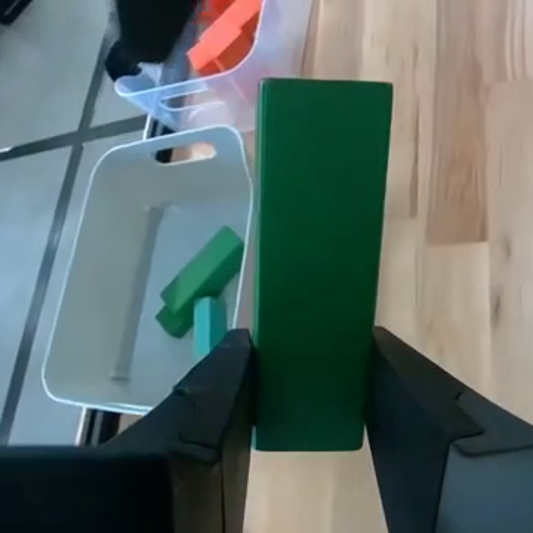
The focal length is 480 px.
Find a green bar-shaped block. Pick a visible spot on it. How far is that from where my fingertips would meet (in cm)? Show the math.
Where the fingertips would meet: pixel (308, 354), depth ≈ 11.0 cm
Green bar-shaped block: pixel (212, 267), depth ≈ 35.8 cm
Forward = object depth − fingertip depth = 35.8 − 11.0 = 24.8 cm
Right of the fingertips ≈ -4.8 cm
Down from the fingertips ≈ -2.2 cm
Distance = √(forward² + right² + down²) = √(24.8² + (-4.8)² + (-2.2)²) = 25.4 cm
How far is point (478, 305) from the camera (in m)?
0.292
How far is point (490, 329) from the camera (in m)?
0.284
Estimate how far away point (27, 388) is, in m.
1.812
